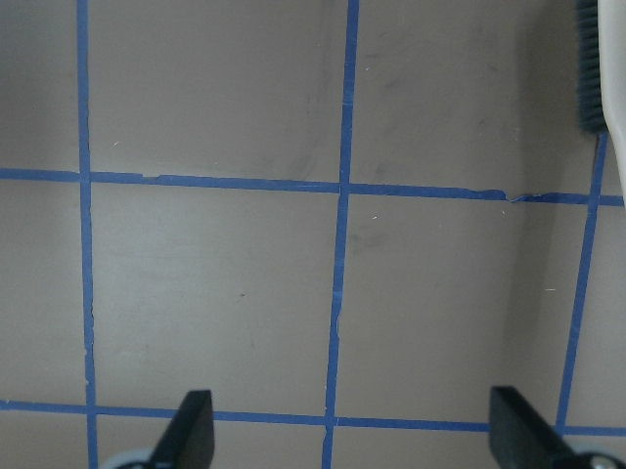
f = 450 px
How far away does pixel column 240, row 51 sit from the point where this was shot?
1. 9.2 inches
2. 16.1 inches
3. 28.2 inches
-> 2
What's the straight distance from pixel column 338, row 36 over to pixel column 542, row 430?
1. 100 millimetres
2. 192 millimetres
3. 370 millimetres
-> 3
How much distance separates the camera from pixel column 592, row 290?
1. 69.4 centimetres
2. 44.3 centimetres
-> 2
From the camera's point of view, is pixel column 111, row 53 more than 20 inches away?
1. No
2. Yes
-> 1
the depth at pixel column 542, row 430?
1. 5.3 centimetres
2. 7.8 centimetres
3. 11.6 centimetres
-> 3
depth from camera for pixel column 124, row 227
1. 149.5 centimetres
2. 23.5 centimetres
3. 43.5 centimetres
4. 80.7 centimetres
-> 3
